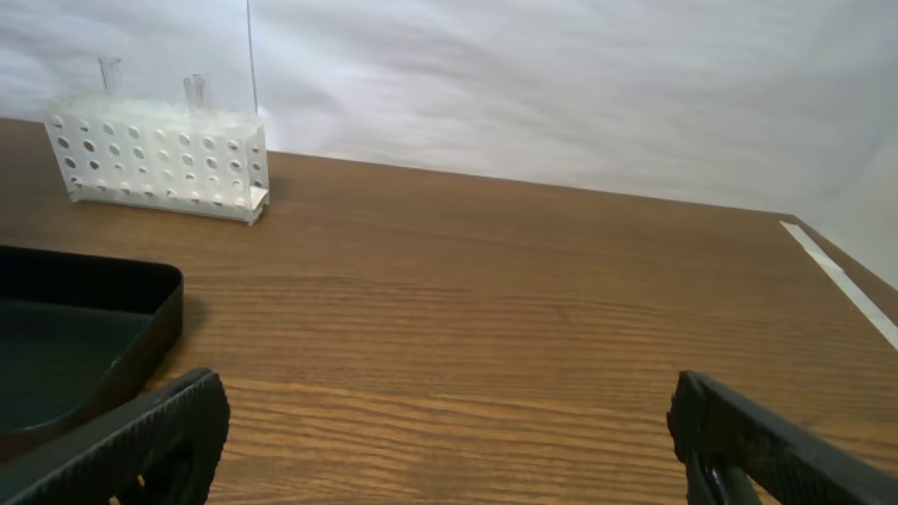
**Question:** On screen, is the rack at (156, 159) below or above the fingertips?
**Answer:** Above

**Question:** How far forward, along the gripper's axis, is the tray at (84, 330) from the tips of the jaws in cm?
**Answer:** Approximately 17.3 cm

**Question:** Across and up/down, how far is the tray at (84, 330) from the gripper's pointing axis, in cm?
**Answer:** Left 25.1 cm and down 11.8 cm

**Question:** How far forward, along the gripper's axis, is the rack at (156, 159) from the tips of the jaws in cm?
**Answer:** Approximately 33.3 cm

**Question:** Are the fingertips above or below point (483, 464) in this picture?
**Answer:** Above

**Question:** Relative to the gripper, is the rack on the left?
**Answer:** Yes

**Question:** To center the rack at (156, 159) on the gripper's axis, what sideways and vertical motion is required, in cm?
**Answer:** Left 27.3 cm and down 4.6 cm

